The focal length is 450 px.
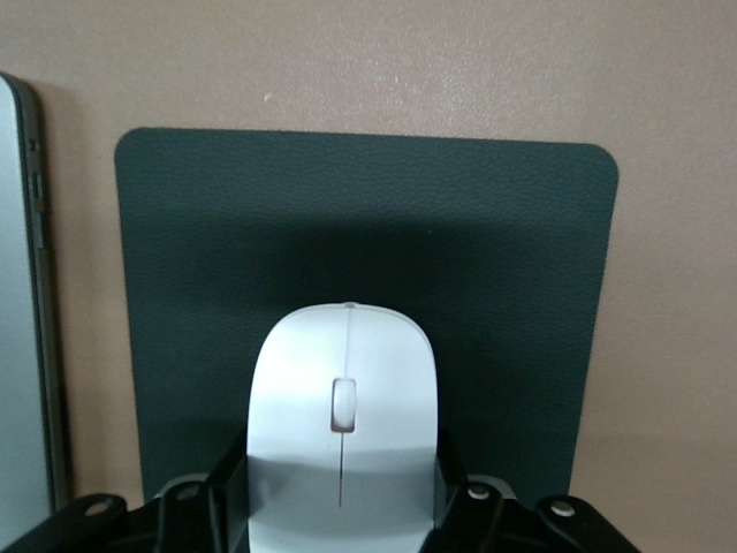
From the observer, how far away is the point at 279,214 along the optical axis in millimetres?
143

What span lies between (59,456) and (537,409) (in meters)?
0.17

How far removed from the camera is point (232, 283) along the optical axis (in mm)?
149

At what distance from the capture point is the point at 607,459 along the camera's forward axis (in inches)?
6.38

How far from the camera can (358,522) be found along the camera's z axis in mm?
128

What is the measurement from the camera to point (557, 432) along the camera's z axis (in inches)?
6.24

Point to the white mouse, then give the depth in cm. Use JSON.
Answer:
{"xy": [343, 403], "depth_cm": 12.9}

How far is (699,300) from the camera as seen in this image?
147 mm

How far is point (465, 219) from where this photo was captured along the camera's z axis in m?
0.14

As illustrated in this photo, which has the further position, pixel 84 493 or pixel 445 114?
pixel 84 493

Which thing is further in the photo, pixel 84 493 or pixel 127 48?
pixel 84 493

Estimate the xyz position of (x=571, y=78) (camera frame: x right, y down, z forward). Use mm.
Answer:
(59, -60, 131)

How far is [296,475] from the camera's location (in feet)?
0.42

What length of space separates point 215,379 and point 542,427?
11.7 centimetres

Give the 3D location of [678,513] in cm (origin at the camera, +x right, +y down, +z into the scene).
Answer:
(11.6, 8.7, 16.7)

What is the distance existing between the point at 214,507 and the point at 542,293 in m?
0.12
